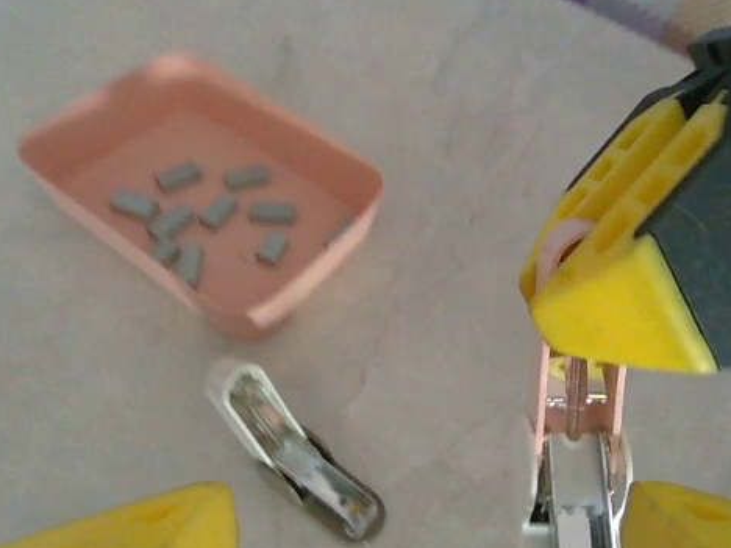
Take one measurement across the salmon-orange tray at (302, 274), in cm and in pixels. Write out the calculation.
Physical size ≈ 18.3 cm
Edges: (89, 95), (330, 273)
Size in the image = √((330 - 89)² + (273 - 95)²) = 300 px
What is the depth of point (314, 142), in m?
0.39
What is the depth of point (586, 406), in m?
0.16
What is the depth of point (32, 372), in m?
0.31
